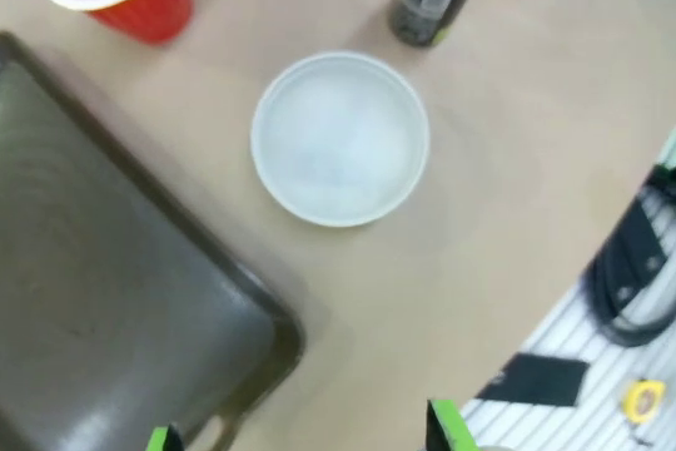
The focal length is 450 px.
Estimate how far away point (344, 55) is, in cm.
31.5
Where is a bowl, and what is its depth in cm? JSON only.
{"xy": [342, 135], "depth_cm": 32.2}
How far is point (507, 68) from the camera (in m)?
0.335
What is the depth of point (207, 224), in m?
0.324
